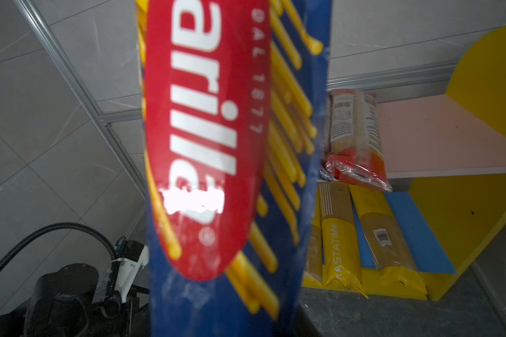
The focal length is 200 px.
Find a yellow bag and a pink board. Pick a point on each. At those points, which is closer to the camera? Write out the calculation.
Yellow bag: at (388, 245), depth ≈ 43.7 cm
Pink board: at (438, 141), depth ≈ 32.4 cm
Compare the depths: 32.4 < 43.7
Closer to the camera: pink board
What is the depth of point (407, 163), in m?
0.31
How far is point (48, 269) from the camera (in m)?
0.68
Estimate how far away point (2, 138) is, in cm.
58.6
